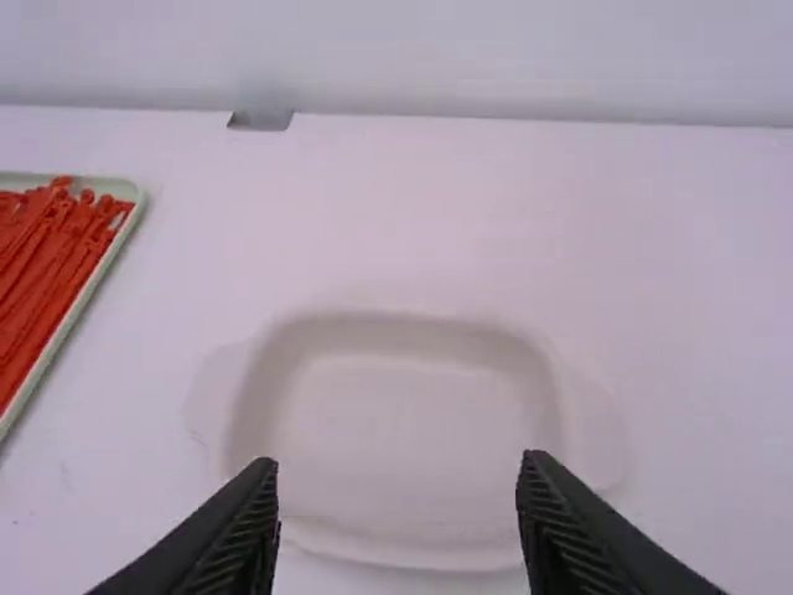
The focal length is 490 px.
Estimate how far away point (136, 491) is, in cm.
28.8
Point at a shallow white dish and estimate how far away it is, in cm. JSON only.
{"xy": [398, 420], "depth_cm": 30.4}
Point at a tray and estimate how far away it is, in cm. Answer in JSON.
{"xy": [122, 189], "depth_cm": 43.9}
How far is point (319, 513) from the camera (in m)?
0.27
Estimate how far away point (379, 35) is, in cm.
45.2
